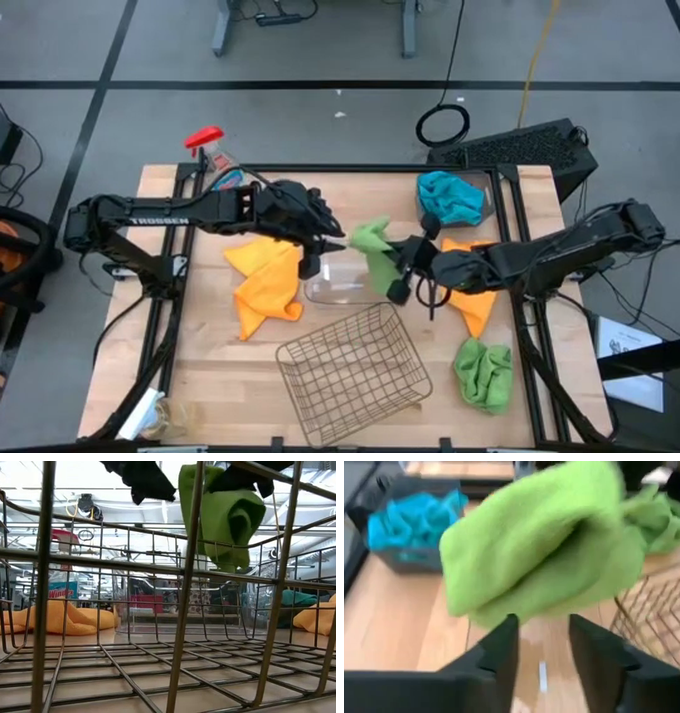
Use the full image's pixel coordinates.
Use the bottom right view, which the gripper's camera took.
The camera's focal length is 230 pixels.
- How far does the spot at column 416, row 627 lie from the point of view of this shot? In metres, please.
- Somewhere near 0.380 m.
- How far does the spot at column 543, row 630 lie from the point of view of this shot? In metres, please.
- Somewhere near 0.366 m.
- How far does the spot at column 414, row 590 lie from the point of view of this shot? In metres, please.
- Somewhere near 0.422 m.
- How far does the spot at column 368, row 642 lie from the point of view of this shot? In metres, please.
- Somewhere near 0.368 m.
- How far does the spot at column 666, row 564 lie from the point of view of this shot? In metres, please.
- Somewhere near 0.433 m.
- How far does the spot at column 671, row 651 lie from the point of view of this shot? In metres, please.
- Somewhere near 0.336 m.
